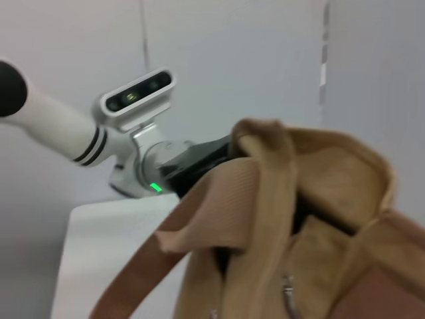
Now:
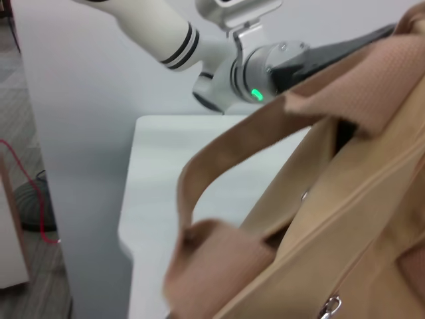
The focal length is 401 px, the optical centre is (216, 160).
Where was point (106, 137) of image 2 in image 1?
[41, 232]
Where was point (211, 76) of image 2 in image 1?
[123, 168]
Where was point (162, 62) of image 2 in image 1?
[74, 160]
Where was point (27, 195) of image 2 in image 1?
out of view
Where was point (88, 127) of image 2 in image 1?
[21, 225]
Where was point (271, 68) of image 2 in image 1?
[160, 165]
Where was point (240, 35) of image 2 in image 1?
[135, 136]
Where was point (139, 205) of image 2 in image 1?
[70, 302]
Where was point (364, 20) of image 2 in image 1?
[277, 97]
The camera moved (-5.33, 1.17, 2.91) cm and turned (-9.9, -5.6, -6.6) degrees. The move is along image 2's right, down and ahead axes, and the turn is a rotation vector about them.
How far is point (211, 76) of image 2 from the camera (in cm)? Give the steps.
In image 1: (123, 168)
Lens distortion: small
Corrected for the turn = (123, 168) rotated by (9.9, 5.6, 6.6) degrees = (166, 90)
Shift in x = 166 - 211 = -45 px
Pixels from centre = 166 - 216 = -50 px
Depth = (focal length × move right - pixels from centre × move ahead) / shift = (401 × (-5.33) - (-50) × 2.91) / (-45) = (-2137.33 - (-145.5)) / (-45) = -1991.83 / (-45) = 44.3 cm
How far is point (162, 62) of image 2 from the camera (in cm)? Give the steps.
In image 1: (74, 160)
Lens distortion: small
Corrected for the turn = (74, 160) rotated by (9.9, 5.6, 6.6) degrees = (120, 77)
Shift in x = 120 - 162 = -42 px
Pixels from centre = 120 - 216 = -96 px
Depth = (focal length × move right - pixels from centre × move ahead) / shift = (401 × (-5.33) - (-96) × 2.91) / (-42) = (-2137.33 - (-279.36)) / (-42) = -1857.97 / (-42) = 44.2 cm
